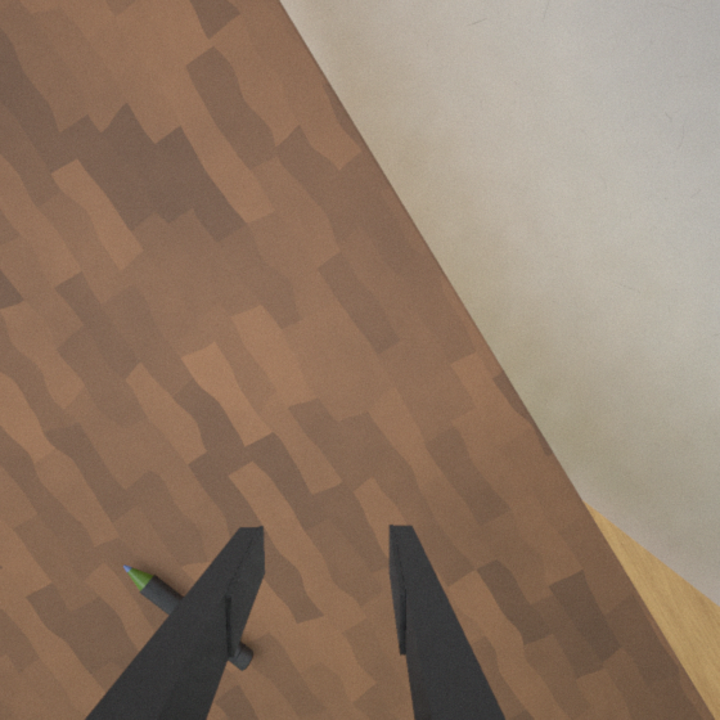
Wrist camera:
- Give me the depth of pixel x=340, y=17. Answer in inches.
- 15.8 inches
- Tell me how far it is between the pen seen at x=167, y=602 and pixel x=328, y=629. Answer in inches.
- 3.7 inches
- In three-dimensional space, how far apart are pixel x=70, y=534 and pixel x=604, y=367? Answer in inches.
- 16.5 inches
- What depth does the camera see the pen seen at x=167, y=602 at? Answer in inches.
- 8.0 inches
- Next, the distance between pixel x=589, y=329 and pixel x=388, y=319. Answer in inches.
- 8.6 inches
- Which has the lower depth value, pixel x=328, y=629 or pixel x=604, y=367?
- Pixel x=328, y=629
